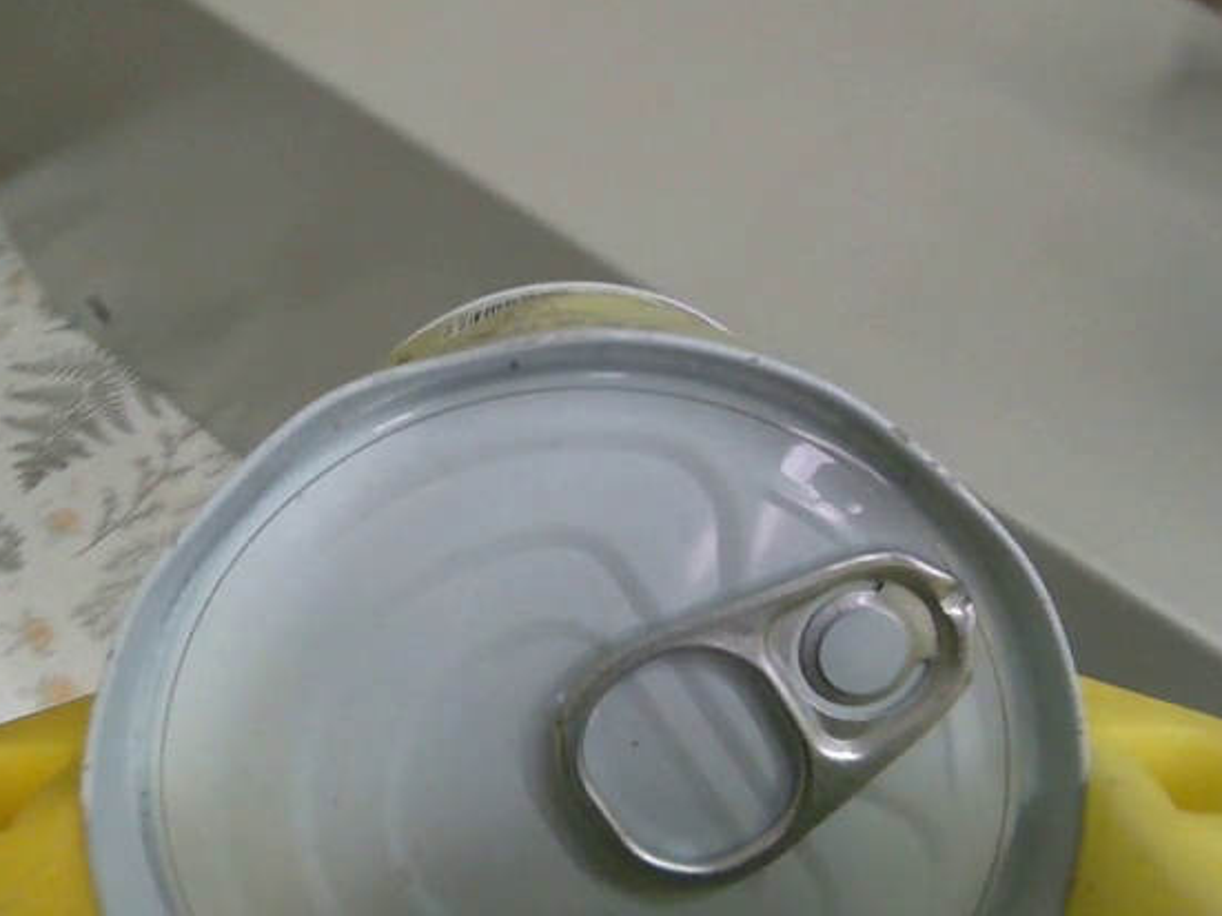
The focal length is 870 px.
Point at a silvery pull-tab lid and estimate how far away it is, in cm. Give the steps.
Position in the image: (817, 673)
Edge pixels: (581, 810), (972, 615)
Size in the image = √((972 - 581)² + (810 - 615)²) = 437 px
True size ≈ 3.3 cm
Distance from the camera = focal length × true size / size in the image = 870 × 3.3 / 437 = 6.6 cm
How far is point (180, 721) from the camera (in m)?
0.065
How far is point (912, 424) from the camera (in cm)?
16.9
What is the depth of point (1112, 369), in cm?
18.4
